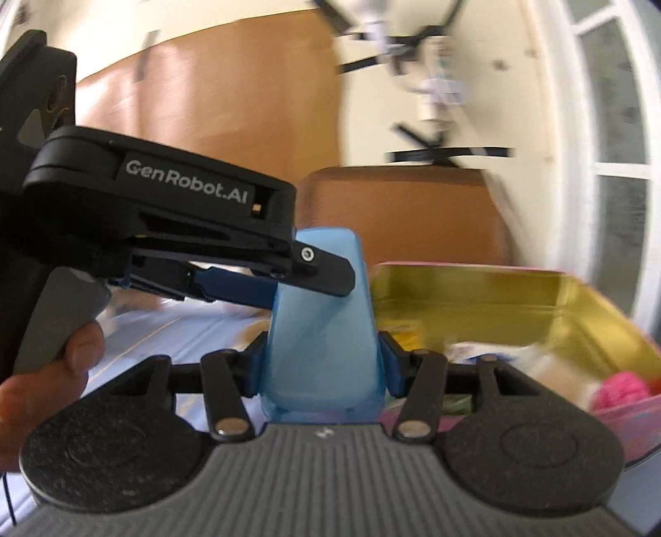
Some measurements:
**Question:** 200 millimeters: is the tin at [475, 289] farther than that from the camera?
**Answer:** yep

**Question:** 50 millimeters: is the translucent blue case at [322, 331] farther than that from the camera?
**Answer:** yep

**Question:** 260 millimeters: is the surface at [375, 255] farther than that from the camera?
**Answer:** yep

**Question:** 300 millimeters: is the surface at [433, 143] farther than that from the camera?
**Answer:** yep

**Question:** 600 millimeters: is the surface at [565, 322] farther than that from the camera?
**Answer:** nope

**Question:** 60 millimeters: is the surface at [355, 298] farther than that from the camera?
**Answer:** yep

